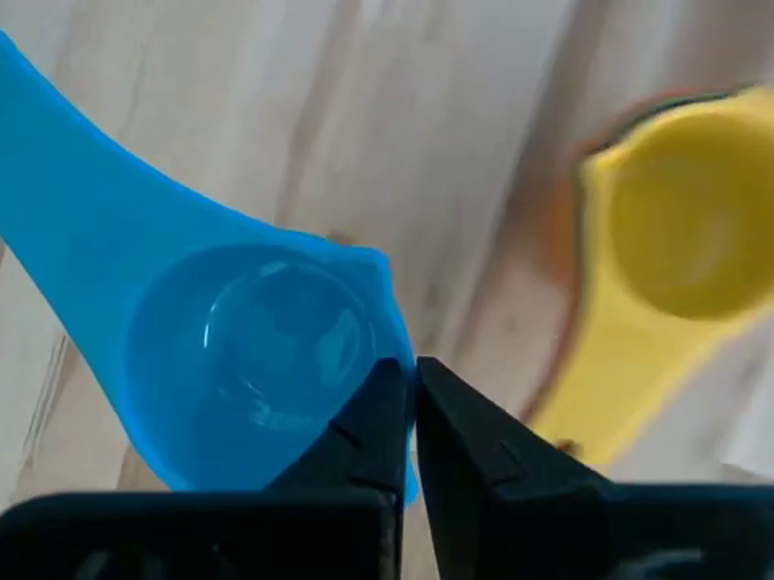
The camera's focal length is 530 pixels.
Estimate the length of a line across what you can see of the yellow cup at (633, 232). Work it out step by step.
Actual size ≈ 7.4 cm
Endpoints: (578, 171), (730, 338)
Apparent size = sqrt((730 - 578)^2 + (338 - 171)^2) = 226 px
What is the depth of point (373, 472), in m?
0.061
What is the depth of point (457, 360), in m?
0.244
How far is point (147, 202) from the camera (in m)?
0.100
